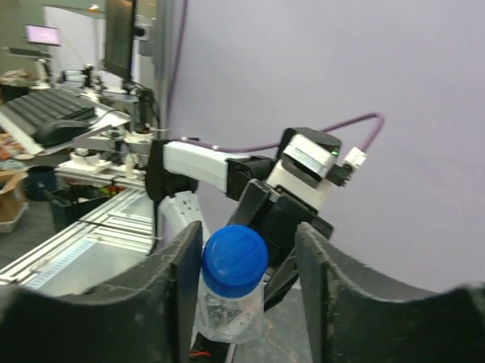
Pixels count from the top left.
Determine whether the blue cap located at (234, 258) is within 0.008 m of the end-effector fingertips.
no
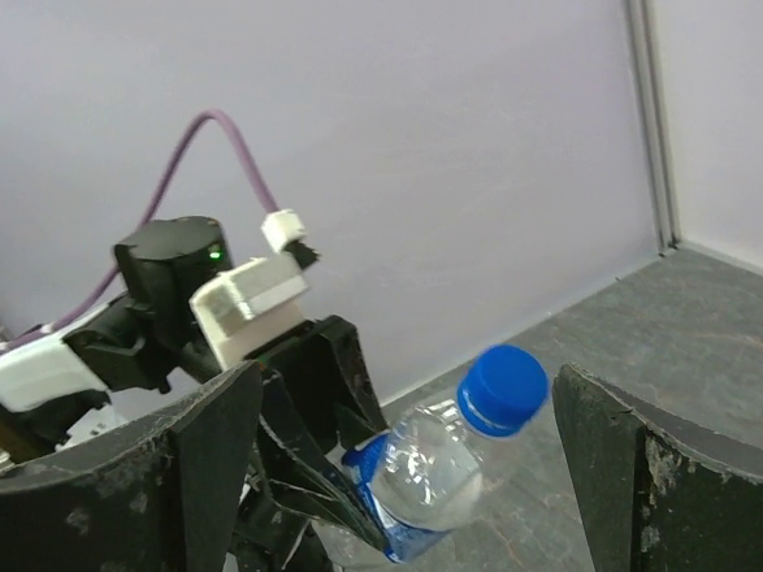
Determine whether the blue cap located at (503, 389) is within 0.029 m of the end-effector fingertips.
no
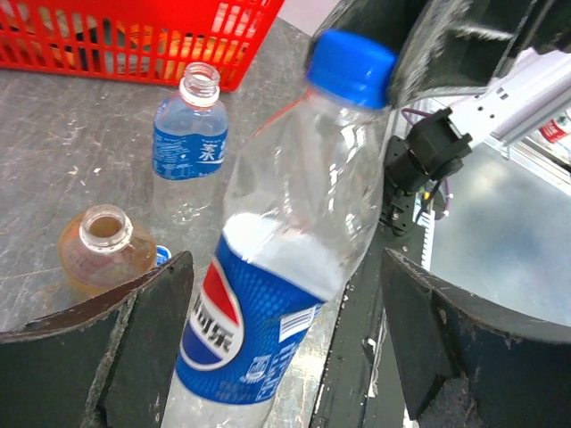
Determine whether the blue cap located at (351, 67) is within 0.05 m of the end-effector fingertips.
no
